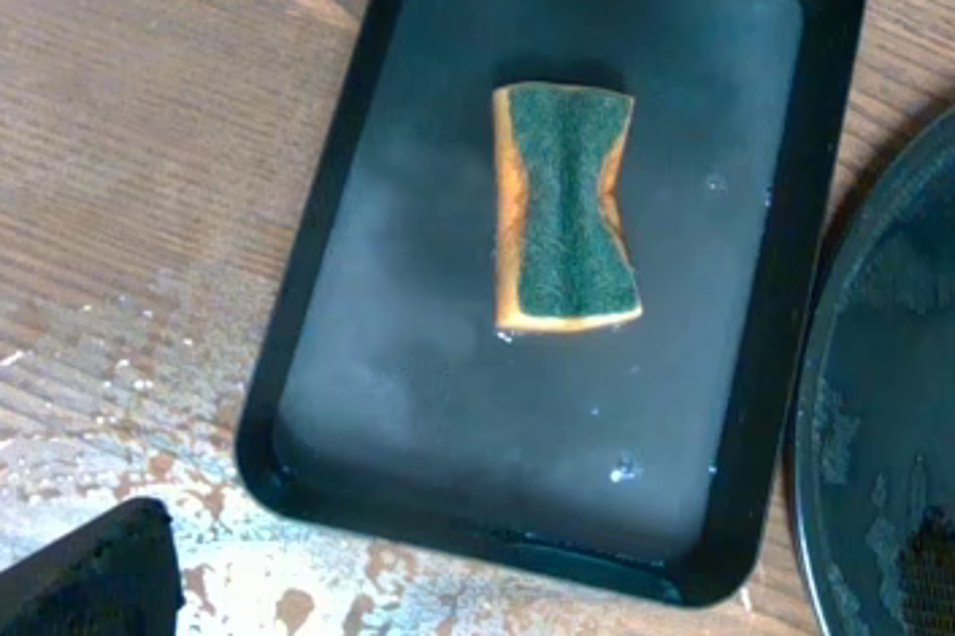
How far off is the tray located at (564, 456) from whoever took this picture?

approx. 34.3 centimetres

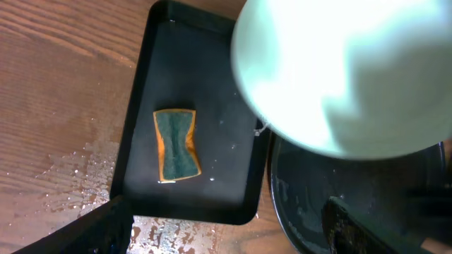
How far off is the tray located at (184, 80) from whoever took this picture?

approx. 32.7 centimetres

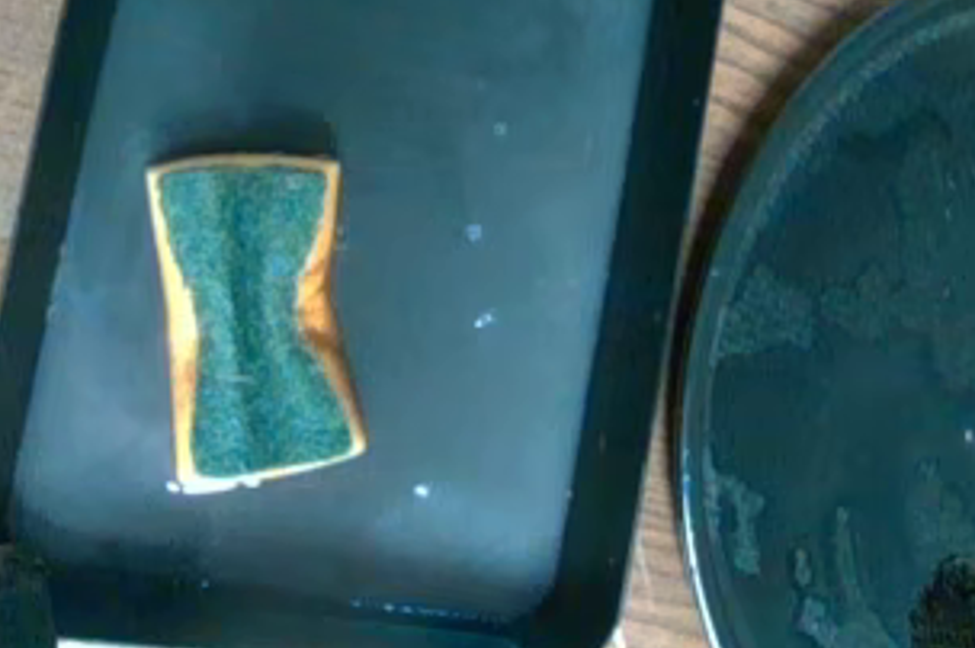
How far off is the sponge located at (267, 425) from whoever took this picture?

approx. 29.4 centimetres

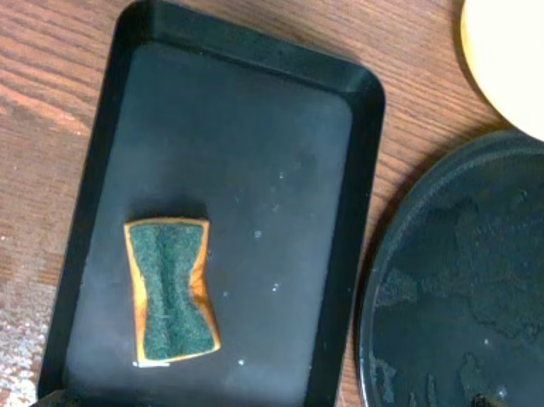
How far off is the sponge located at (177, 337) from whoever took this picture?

approx. 29.9 centimetres

